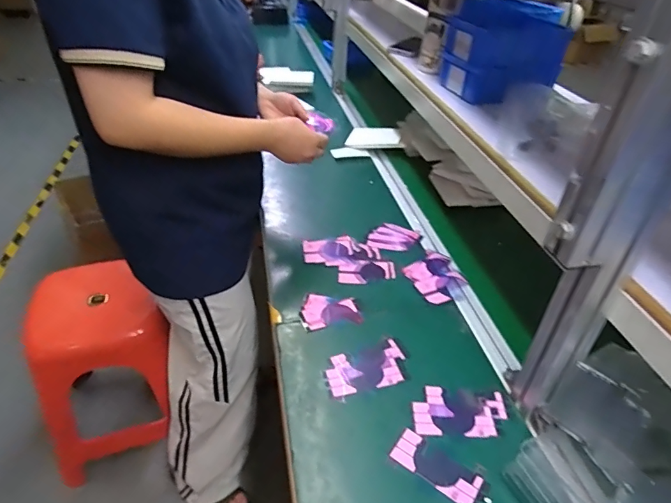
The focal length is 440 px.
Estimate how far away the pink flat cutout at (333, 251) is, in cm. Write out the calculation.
Edge pixels: (303, 257), (358, 250)
Real size ~ 10.1 cm
Size in the image = sqrt((358 - 303)**2 + (257 - 250)**2) = 55 px
Distance = focal length * real size / size in the image = 440 * 10.1 / 55 = 80.8 cm
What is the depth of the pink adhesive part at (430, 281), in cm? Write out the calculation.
Edge pixels: (415, 261), (449, 301)
Real size ~ 9.2 cm
Size in the image = sqrt((449 - 415)**2 + (301 - 261)**2) = 52 px
Distance = focal length * real size / size in the image = 440 * 9.2 / 52 = 77.8 cm
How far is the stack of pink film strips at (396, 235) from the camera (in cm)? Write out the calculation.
Edge pixels: (369, 232), (417, 242)
Real size ~ 9.5 cm
Size in the image = sqrt((417 - 369)**2 + (242 - 232)**2) = 49 px
Distance = focal length * real size / size in the image = 440 * 9.5 / 49 = 85.3 cm
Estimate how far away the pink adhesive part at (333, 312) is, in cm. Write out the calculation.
Edge pixels: (299, 315), (357, 305)
Real size ~ 9.2 cm
Size in the image = sqrt((357 - 299)**2 + (315 - 305)**2) = 59 px
Distance = focal length * real size / size in the image = 440 * 9.2 / 59 = 68.6 cm
